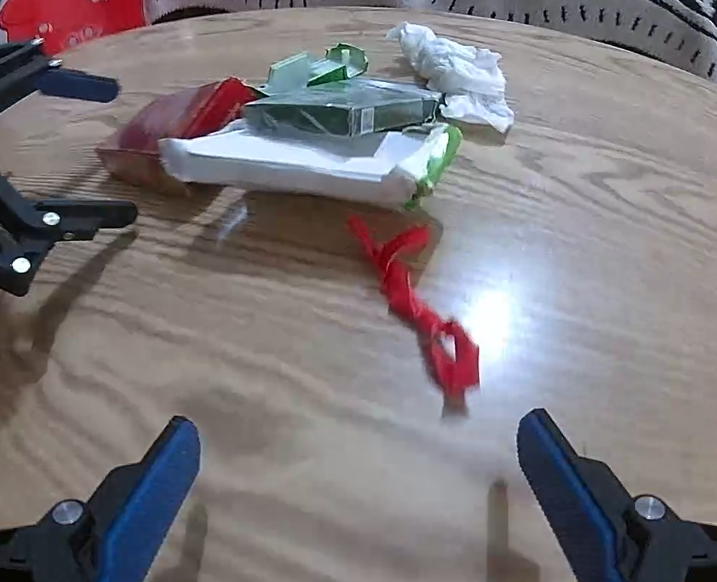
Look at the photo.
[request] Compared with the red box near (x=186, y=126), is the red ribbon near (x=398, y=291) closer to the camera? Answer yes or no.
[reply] yes
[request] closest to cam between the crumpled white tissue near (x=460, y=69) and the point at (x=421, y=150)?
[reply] point at (x=421, y=150)
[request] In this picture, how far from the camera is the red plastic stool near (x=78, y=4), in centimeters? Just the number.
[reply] 68.4
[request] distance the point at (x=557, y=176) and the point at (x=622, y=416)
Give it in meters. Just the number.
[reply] 0.123
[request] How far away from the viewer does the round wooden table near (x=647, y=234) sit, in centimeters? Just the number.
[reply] 17.4
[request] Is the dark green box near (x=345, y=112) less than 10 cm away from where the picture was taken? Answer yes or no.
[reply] no
